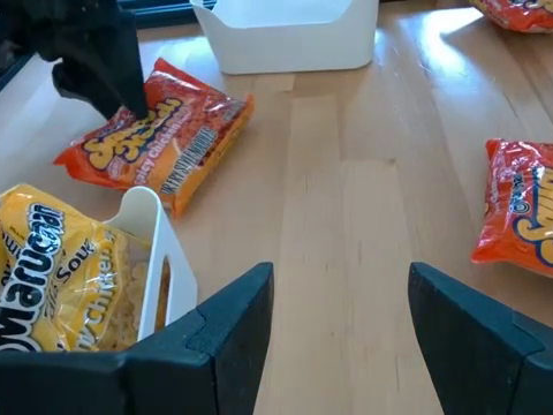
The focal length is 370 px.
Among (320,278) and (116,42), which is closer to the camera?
(320,278)

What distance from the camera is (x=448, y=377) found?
0.08 m

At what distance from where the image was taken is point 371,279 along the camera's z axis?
247 mm

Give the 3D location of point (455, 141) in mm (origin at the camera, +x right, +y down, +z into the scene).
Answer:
(156, -58, 314)

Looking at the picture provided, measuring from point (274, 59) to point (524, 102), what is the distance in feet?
0.84

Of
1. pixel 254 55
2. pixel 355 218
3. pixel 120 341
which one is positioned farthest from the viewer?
pixel 254 55

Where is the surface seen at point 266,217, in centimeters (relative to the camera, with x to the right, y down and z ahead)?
(-0.7, 0.8, 29.6)

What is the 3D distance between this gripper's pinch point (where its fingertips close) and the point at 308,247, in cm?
16.4

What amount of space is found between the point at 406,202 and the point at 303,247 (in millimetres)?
87

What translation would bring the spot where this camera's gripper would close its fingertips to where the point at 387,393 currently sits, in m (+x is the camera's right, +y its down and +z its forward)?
(0.044, 0.084, 0.094)

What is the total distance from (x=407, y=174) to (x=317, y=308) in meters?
0.14

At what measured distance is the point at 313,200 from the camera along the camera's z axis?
0.30 m

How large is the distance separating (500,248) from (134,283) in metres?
0.21

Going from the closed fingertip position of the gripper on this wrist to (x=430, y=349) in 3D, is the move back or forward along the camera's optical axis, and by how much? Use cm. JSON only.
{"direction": "back", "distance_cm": 2.1}

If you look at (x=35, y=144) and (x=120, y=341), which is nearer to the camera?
(x=120, y=341)

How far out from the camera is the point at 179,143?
1.010 feet

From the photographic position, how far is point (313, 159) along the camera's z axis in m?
0.33

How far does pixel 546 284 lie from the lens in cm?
22.2

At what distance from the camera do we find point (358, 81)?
393 mm

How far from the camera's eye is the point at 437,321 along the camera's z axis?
8.3cm

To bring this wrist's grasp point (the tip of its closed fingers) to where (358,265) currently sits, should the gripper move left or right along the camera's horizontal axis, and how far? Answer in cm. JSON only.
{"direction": "right", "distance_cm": 3.9}

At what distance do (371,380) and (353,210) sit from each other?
4.90 inches

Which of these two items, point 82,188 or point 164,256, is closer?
point 164,256

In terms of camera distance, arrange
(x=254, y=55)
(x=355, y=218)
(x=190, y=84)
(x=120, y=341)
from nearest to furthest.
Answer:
(x=120, y=341) → (x=355, y=218) → (x=190, y=84) → (x=254, y=55)

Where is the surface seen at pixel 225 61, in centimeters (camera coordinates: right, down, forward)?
(-5.6, -16.2, 42.2)

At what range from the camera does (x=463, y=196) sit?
10.86 inches
